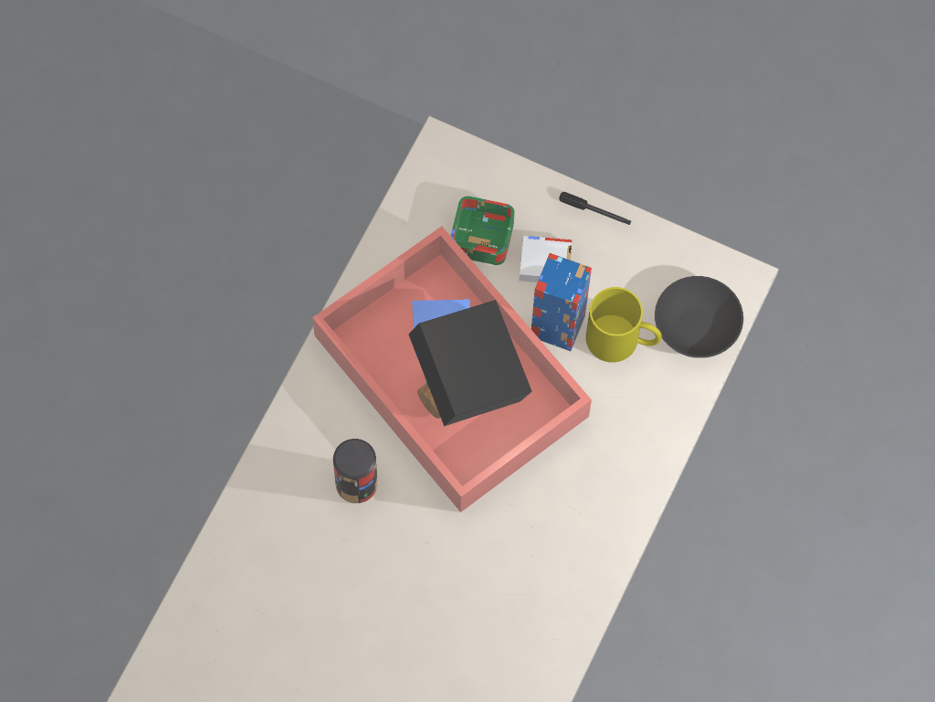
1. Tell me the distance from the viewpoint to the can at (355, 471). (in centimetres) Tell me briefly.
Roughly 394 cm from the viewpoint.
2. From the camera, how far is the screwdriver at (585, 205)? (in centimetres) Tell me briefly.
423 cm from the camera.
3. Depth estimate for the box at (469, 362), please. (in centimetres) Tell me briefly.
Roughly 400 cm.
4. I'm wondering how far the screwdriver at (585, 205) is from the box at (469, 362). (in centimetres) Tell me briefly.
Estimated: 39 cm.
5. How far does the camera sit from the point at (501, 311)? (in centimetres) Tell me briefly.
Roughly 411 cm.
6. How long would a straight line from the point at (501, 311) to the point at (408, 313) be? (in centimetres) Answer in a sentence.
They're about 16 cm apart.
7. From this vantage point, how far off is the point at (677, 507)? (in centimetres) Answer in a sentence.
The depth is 478 cm.
